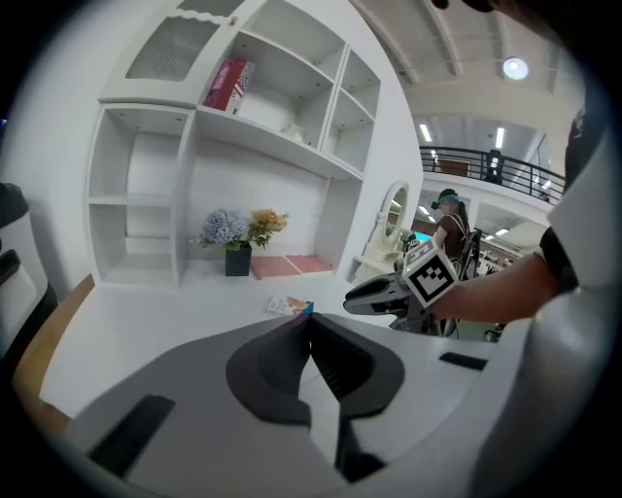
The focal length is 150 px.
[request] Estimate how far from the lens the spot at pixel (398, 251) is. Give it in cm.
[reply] Somewhere near 163.3 cm.
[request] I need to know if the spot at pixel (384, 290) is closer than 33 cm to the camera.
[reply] Yes
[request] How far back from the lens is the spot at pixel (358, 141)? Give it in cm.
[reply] Roughly 65.2 cm from the viewpoint.
